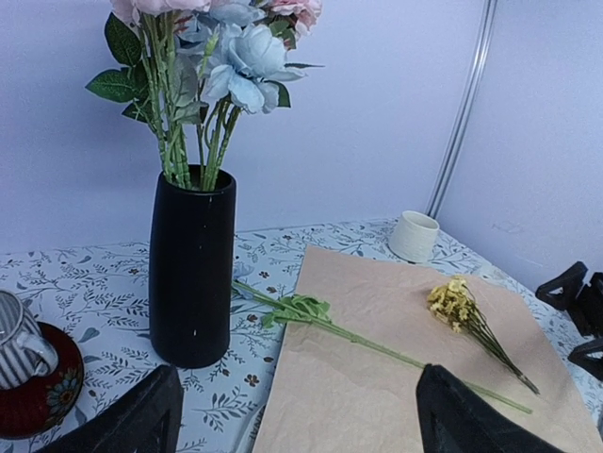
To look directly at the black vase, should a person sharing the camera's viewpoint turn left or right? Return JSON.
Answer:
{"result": "left"}
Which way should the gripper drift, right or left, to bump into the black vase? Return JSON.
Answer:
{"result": "left"}
